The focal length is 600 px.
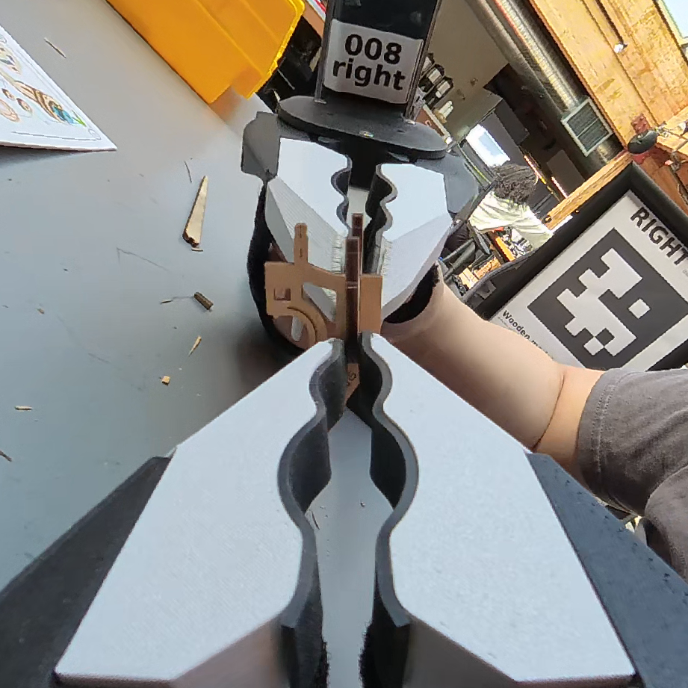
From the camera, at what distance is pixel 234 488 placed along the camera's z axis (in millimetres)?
88

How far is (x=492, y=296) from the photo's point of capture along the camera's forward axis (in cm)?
87.3

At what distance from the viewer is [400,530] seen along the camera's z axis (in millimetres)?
80

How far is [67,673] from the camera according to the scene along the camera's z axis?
63mm

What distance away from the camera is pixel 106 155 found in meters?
0.30

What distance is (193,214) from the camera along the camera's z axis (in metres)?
0.33

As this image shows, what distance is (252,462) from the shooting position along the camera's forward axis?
0.09 metres
